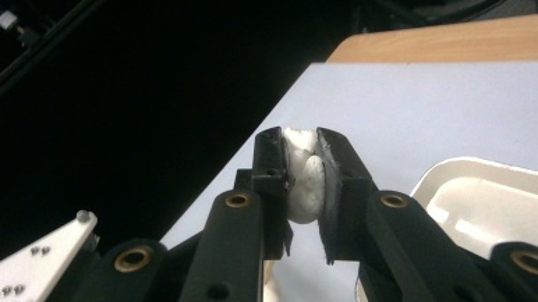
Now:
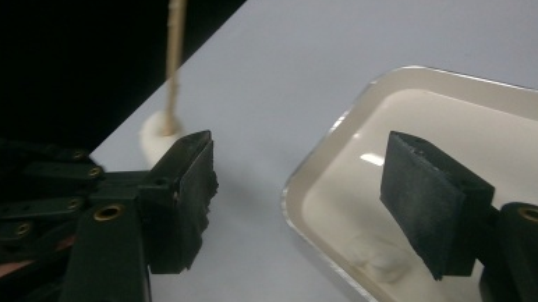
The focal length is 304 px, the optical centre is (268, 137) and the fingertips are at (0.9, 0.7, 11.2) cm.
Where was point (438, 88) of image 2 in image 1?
[492, 177]
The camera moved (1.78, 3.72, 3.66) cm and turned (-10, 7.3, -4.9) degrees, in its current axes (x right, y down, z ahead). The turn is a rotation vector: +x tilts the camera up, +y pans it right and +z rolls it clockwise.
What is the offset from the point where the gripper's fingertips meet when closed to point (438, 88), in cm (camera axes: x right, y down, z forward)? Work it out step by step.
In image 1: (492, 177)
Lens distortion: small
With the camera's turn undone = (492, 177) rotated by (10, -7.3, 4.9) degrees = (433, 138)
Parallax in y = 138 − 88 = 50 px
Pixels from centre = 138 − 137 = 1 px
Depth = (focal length × move down − pixels from centre × move ahead) / parallax = (304 × 3.72 − 1 × 3.66) / 50 = (1130.88 − 3.66) / 50 = 1127.22 / 50 = 22.5 cm
Right of the camera = (x − centre x) × depth / focal length = (438 − 268) × 22.5 / 304 = 12.6 cm
Down from the camera = (y − centre y) × depth / focal length = (88 − 137) × 22.5 / 304 = -3.6 cm
From the fingertips = (right, down, depth) − fingertips = (12.6, -3.6, 22.5) − (0.9, 0.7, 11.2) = (11.7, -4.3, 11.3) cm
If I closed now, would that point be between the fingertips? no
